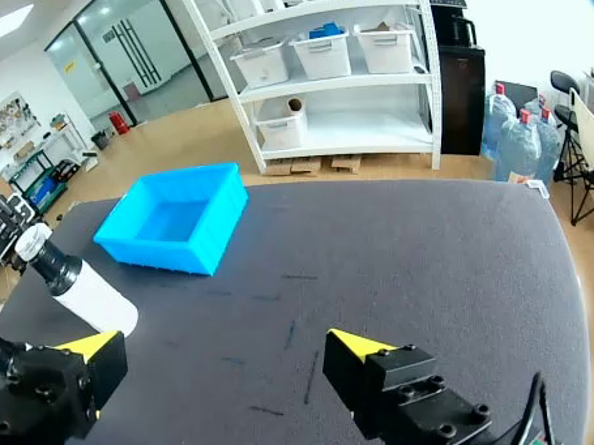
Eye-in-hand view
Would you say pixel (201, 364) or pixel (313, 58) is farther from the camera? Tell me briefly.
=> The farther one is pixel (313, 58).
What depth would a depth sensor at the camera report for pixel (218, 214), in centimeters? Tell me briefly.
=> The depth is 36.6cm.
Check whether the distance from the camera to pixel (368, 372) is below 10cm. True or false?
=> true
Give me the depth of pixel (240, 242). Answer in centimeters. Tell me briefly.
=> Roughly 39.3cm from the viewpoint.
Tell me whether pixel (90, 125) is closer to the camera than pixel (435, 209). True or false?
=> false
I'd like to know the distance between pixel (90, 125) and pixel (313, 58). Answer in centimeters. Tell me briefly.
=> I'd say 457.2cm.
